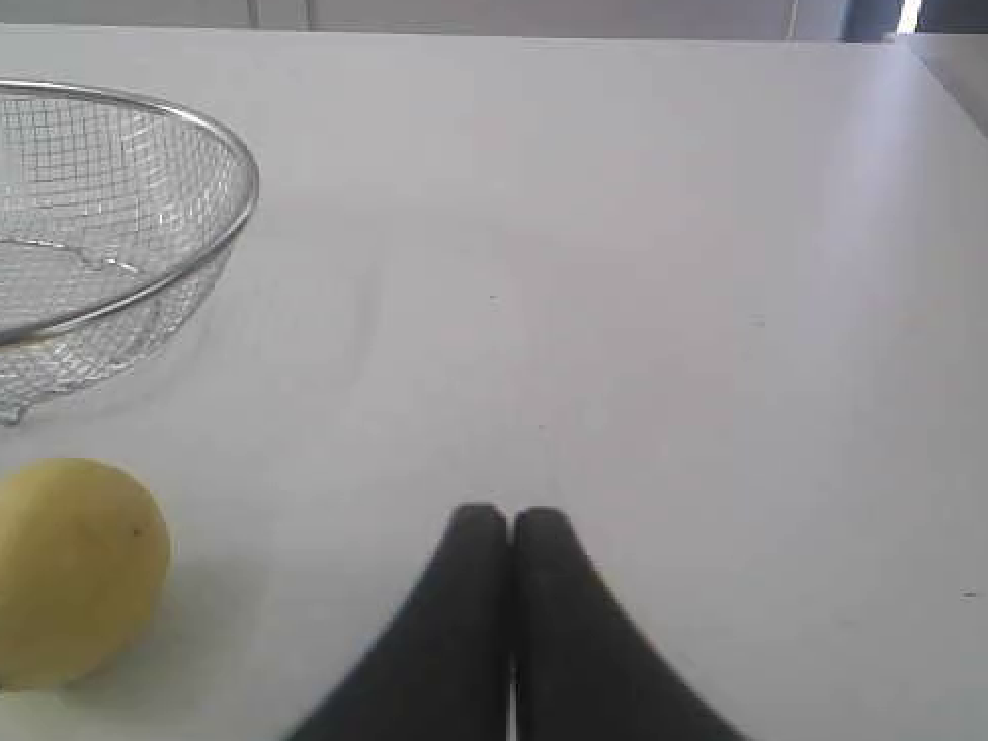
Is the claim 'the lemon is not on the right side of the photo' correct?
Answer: yes
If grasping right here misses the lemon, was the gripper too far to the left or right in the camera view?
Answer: right
